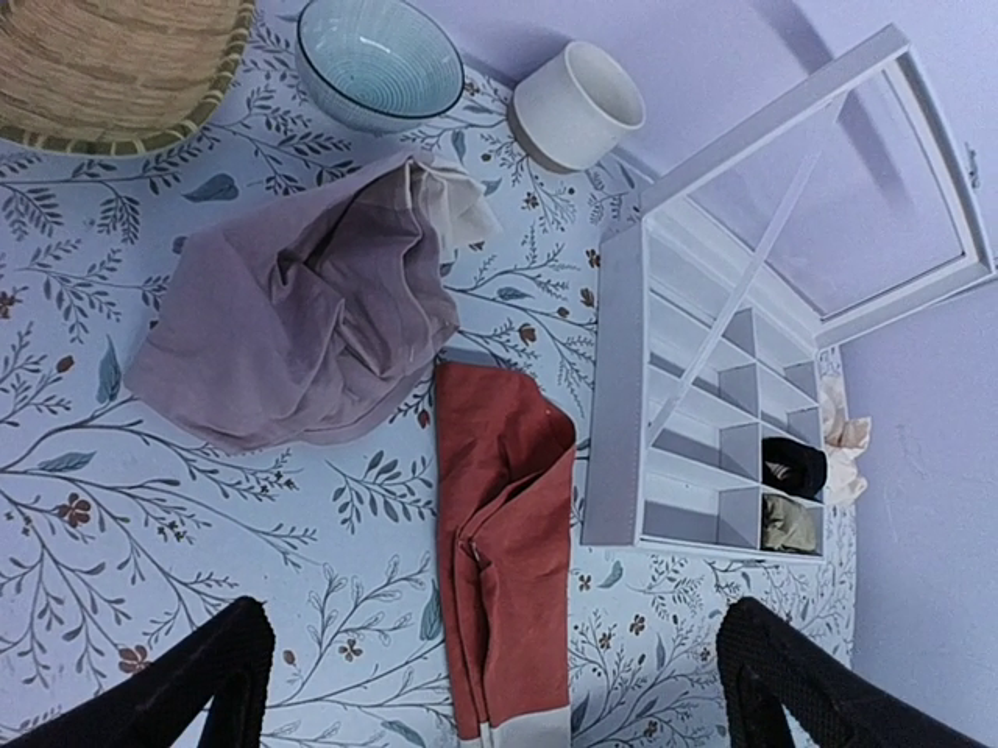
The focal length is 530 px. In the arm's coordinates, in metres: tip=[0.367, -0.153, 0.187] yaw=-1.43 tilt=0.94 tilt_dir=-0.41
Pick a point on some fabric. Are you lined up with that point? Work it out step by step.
Fabric: pixel (504, 440)
Where the gripper would land if lowered straight down: (279, 566)
Error right in the picture ~ 0.123 m
Error up in the picture ~ 0.076 m
Picture right, in the arm's axes = (cos(yaw), sin(yaw)) = (cos(-1.43), sin(-1.43)) = (0.140, -0.990)
Picture up, in the arm's axes = (-sin(yaw), cos(yaw)) = (0.990, 0.140)
Move = error right * picture right + error up * picture up = 0.123 * (0.140, -0.990) + 0.076 * (0.990, 0.140) = (0.092, -0.111) m
Goal = tip + move = (0.367, -0.153) + (0.092, -0.111) = (0.459, -0.264) m
Length of the move = sqrt(0.092**2 + (-0.111)**2) = 0.144 m
Lined up (within 0.02 m)? 0.144 >= 0.02, so no
